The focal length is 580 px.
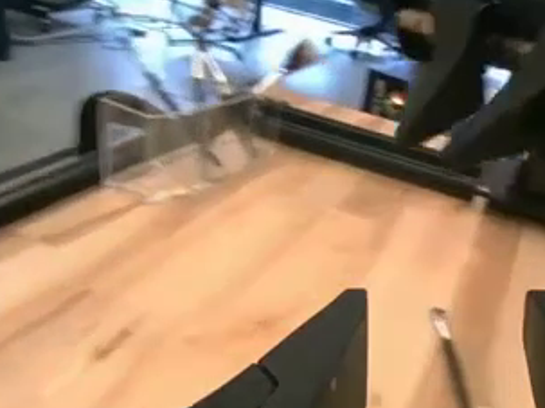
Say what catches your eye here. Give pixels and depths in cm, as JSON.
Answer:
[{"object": "brush", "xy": [463, 401], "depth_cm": 33.7}]

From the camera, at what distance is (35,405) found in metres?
0.324

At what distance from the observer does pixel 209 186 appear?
0.568m

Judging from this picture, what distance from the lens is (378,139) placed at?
68.0 cm

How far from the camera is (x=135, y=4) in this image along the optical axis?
14.922 ft

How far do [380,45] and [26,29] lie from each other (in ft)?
7.460

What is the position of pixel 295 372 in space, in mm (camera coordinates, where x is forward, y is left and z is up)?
(72, -3, -21)

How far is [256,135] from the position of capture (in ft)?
2.044

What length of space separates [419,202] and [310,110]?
0.887ft

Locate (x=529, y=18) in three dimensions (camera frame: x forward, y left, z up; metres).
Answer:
(0.255, -0.119, 0.087)

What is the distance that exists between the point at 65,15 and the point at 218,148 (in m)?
4.011

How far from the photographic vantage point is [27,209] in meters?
0.489

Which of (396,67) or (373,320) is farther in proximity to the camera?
(396,67)

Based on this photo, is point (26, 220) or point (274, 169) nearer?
point (26, 220)

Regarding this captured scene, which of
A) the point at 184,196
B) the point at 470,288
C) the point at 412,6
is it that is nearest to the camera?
the point at 412,6

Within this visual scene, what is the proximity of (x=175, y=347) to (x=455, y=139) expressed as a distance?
0.724 feet

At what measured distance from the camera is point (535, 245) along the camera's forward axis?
1.708 ft

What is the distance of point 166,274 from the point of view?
43.5 cm
